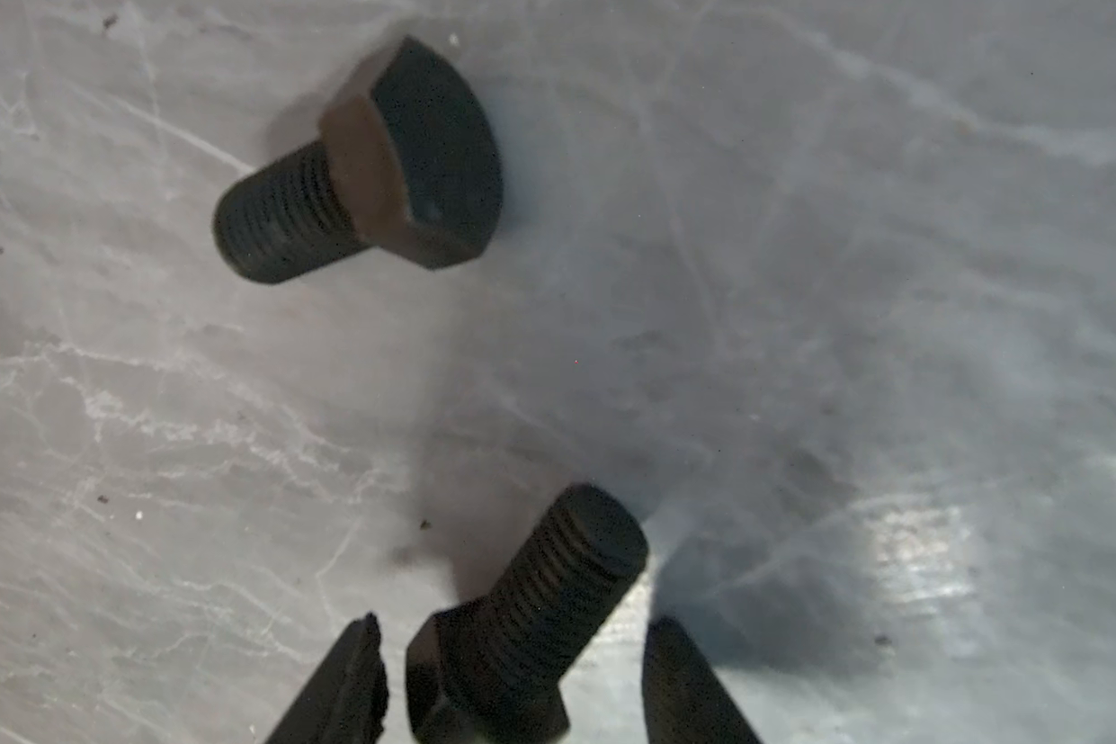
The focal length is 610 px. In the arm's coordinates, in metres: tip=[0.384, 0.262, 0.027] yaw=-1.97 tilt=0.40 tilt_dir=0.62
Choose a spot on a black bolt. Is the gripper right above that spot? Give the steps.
Black bolt: at (546, 604)
Where the gripper would land: (505, 652)
Offset right in the picture ≈ 0.007 m
Offset up in the picture ≈ 0.014 m
Picture right, in the arm's axes = (cos(yaw), sin(yaw)) = (cos(-1.97), sin(-1.97)) = (-0.389, -0.921)
Picture up, in the arm's axes = (-sin(yaw), cos(yaw)) = (0.921, -0.389)
Move = offset right · picture right + offset up · picture up = 0.007 · (-0.389, -0.921) + 0.014 · (0.921, -0.389) = (0.010, -0.012) m
Target = tip + move = (0.384, 0.262) + (0.010, -0.012) = (0.394, 0.250) m
Distance to move = √(0.010² + (-0.012)²) = 0.016 m
Lined up (within 0.02 m)? 0.016 < 0.02, so yes
